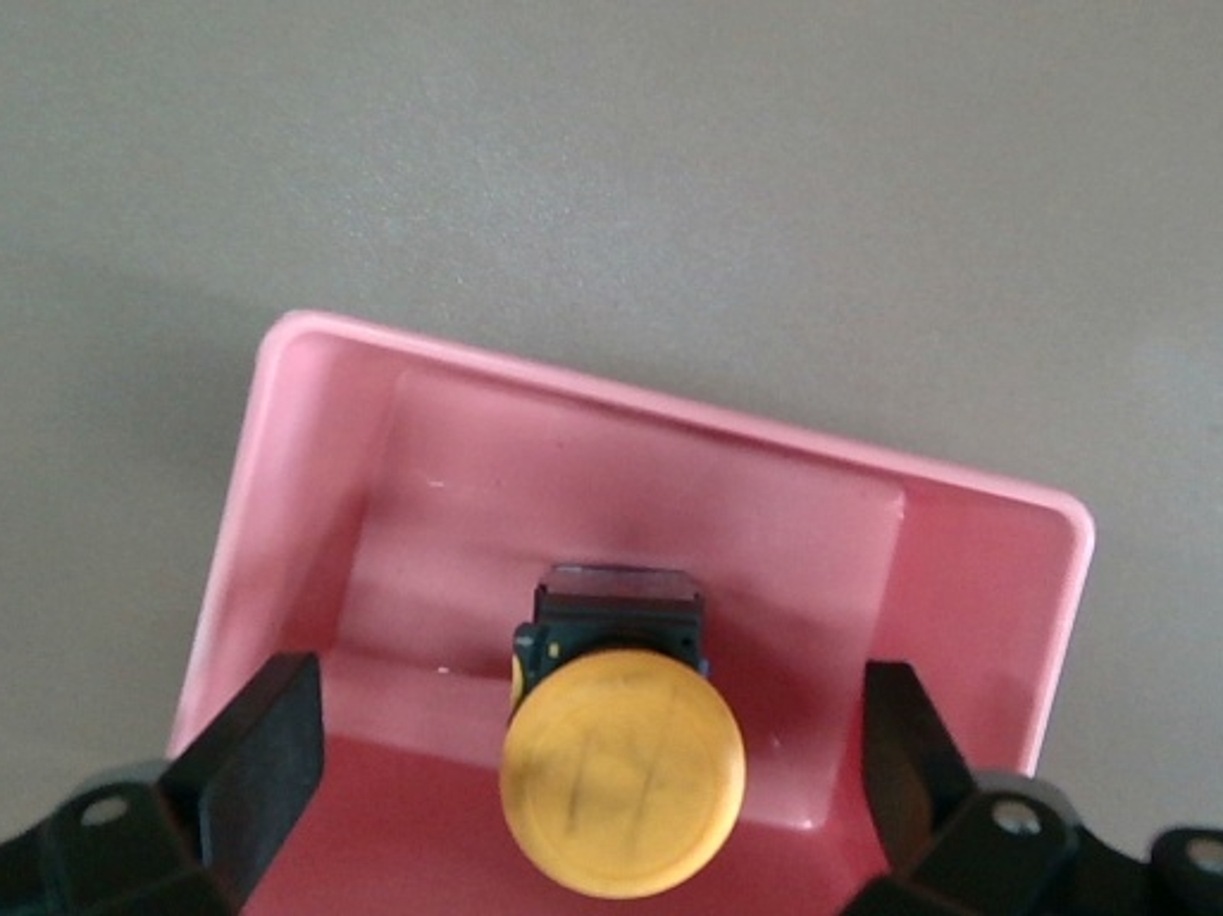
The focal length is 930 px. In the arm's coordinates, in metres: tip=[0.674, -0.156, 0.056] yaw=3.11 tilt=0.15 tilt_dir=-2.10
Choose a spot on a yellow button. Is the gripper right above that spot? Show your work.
Yellow button: at (621, 750)
Spot straight below the gripper: (600, 683)
Error right in the picture ≈ 0.003 m
Error up in the picture ≈ -0.002 m
Picture right, in the arm's axes = (cos(yaw), sin(yaw)) = (cos(3.11), sin(3.11)) = (-1.000, 0.032)
Picture up, in the arm's axes = (-sin(yaw), cos(yaw)) = (-0.032, -1.000)
Move = error right * picture right + error up * picture up = 0.003 * (-1.000, 0.032) + (-0.002) * (-0.032, -1.000) = (-0.003, 0.002) m
Goal = tip + move = (0.674, -0.156) + (-0.003, 0.002) = (0.671, -0.154) m
Length of the move = sqrt((-0.003)^2 + 0.002^2) = 0.004 m
Lined up (within 0.02 m)? 0.004 < 0.02, so yes
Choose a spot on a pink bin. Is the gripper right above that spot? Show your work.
Pink bin: at (413, 475)
Spot straight below the gripper: (600, 683)
Error right in the picture ≈ -0.043 m
Error up in the picture ≈ 0.031 m
Picture right, in the arm's axes = (cos(yaw), sin(yaw)) = (cos(3.11), sin(3.11)) = (-1.000, 0.032)
Picture up, in the arm's axes = (-sin(yaw), cos(yaw)) = (-0.032, -1.000)
Move = error right * picture right + error up * picture up = -0.043 * (-1.000, 0.032) + 0.031 * (-0.032, -1.000) = (0.042, -0.032) m
Goal = tip + move = (0.674, -0.156) + (0.042, -0.032) = (0.716, -0.188) m
Length of the move = sqrt(0.042^2 + (-0.032)^2) = 0.053 m
Lined up (within 0.02 m)? 0.053 >= 0.02, so no
